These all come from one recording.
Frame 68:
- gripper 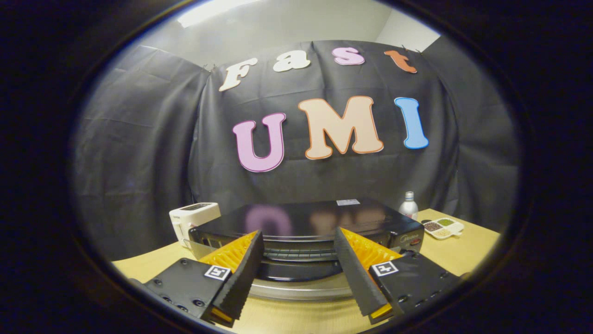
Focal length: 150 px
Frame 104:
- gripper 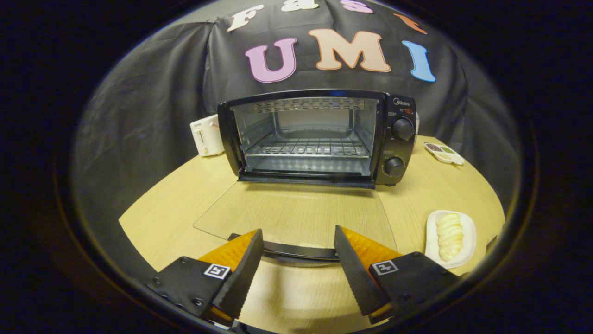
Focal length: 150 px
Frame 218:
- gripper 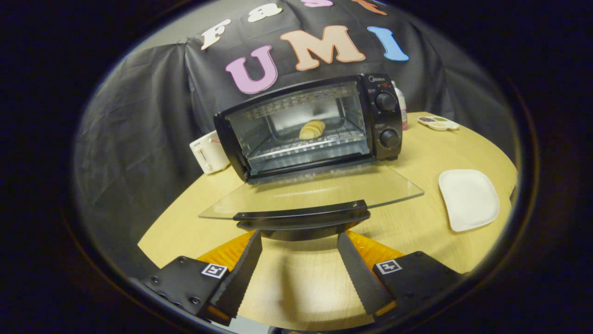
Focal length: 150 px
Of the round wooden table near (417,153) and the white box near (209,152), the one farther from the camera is the white box.
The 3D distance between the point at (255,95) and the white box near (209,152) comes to 0.438 metres.
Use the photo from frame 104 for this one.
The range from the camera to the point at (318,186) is 0.301 metres.
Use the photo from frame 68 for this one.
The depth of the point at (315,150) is 0.634 metres.
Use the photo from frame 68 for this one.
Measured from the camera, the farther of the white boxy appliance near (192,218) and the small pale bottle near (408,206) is the white boxy appliance.
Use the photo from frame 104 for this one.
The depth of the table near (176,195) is 0.298 metres.
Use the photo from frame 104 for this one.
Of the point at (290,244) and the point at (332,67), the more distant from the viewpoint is the point at (332,67).
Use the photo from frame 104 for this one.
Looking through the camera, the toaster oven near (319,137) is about 0.417 metres away.
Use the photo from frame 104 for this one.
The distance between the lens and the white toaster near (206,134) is 0.446 metres.
